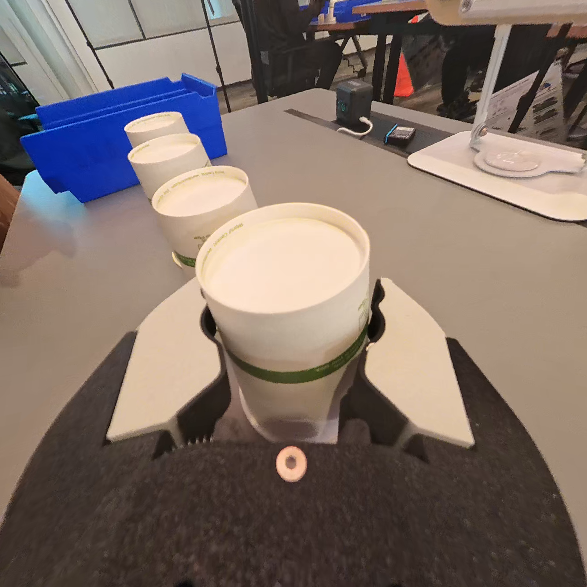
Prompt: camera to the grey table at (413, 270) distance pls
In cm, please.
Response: It's about 24.1 cm away.

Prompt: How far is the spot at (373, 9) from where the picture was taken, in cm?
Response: 152.8 cm or so.

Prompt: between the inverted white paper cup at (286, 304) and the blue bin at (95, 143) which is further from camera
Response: The blue bin, it's more distant.

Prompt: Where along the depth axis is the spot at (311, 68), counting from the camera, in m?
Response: The camera is 2.106 m from the spot at (311, 68).

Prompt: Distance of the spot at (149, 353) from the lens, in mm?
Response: Roughly 78 mm.

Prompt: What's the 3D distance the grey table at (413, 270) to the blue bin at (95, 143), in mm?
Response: Roughly 469 mm.

